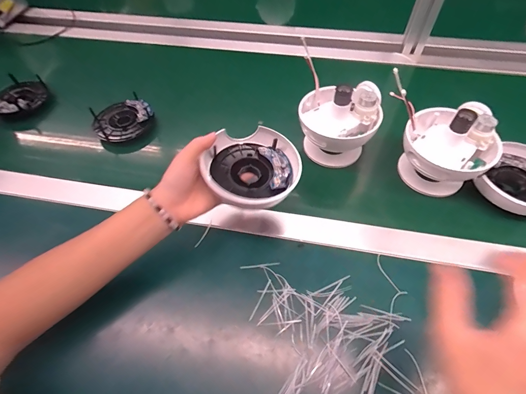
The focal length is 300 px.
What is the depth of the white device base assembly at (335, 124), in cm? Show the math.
Endpoints: (340, 85), (340, 168)
Physical size ~ 12.5 cm
Apparent size = 168 - 85 = 83 px
Distance from the camera = focal length * physical size / apparent size = 300 * 12.5 / 83 = 45.2 cm
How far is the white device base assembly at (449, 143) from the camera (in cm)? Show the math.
Endpoints: (401, 155), (502, 154)
Physical size ~ 14.3 cm
Apparent size = sqrt((502 - 401)**2 + (155 - 154)**2) = 101 px
Distance from the camera = focal length * physical size / apparent size = 300 * 14.3 / 101 = 42.5 cm
